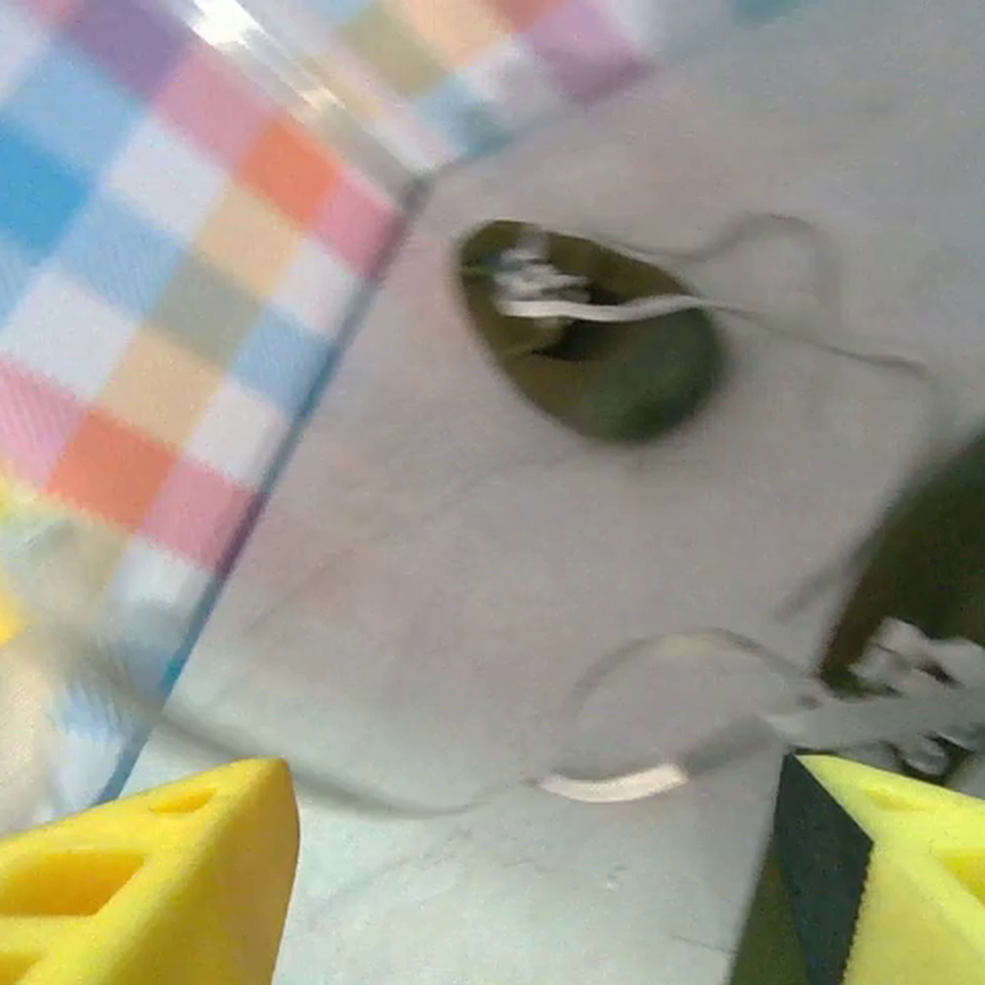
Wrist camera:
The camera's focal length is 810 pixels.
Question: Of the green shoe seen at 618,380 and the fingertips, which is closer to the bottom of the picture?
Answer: the fingertips

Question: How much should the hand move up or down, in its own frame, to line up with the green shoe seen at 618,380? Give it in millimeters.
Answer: down 54 mm

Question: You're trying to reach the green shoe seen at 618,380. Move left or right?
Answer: right

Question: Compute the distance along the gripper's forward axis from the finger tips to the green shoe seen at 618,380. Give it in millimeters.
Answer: 318 mm

